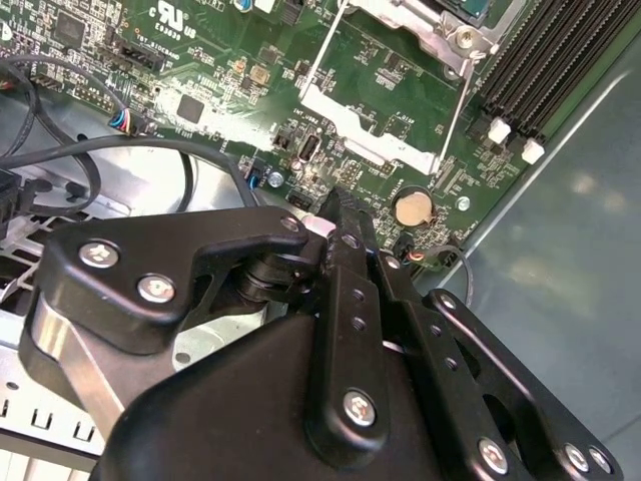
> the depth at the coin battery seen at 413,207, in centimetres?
It's about 20.9 centimetres away.
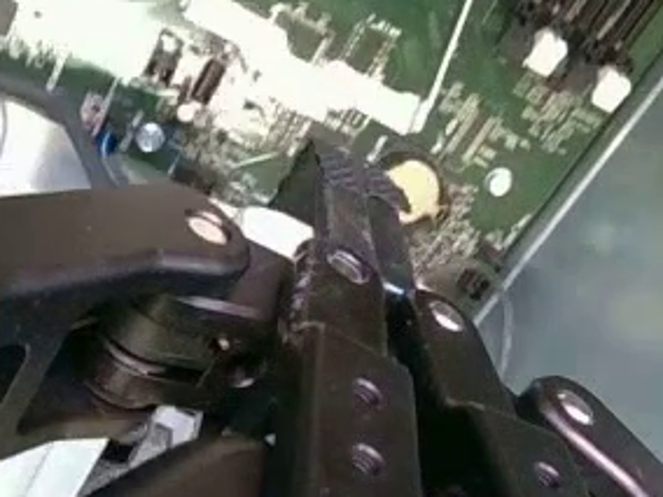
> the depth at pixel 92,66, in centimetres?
It's about 24.9 centimetres away.
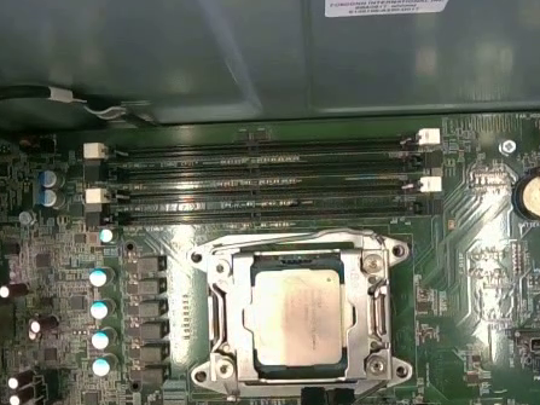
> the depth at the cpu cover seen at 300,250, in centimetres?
It's about 21.9 centimetres away.
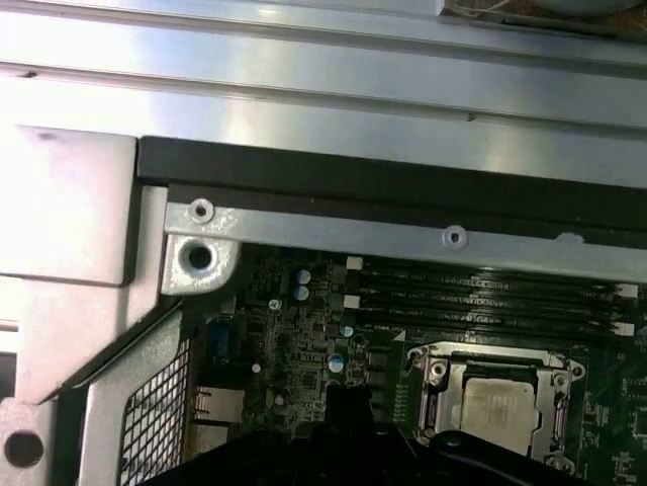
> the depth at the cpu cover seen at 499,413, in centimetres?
It's about 22.0 centimetres away.
